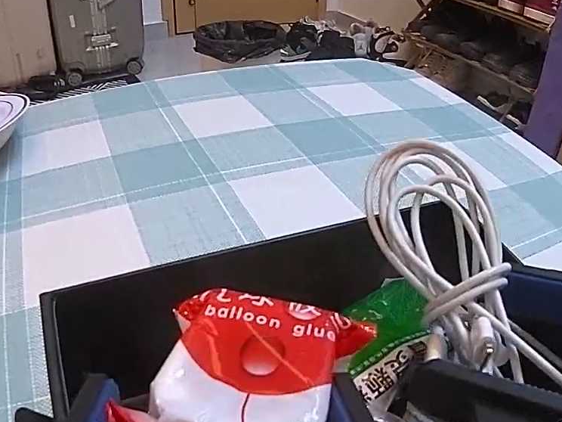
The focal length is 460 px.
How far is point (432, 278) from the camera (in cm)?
14.2
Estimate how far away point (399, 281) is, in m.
0.199
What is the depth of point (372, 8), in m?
2.005
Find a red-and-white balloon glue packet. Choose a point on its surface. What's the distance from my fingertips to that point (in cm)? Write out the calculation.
Where the fingertips would meet: pixel (219, 384), depth ≈ 13.1 cm
Red-and-white balloon glue packet: pixel (242, 387), depth ≈ 11.0 cm
Forward = object depth - fingertip depth = 11.0 - 13.1 = -2.1 cm
Right of the fingertips ≈ 0.6 cm
Down from the fingertips ≈ -0.5 cm
Total distance = √(forward² + right² + down²) = √((-2.1)² + 0.6² + (-0.5)²) = 2.2 cm
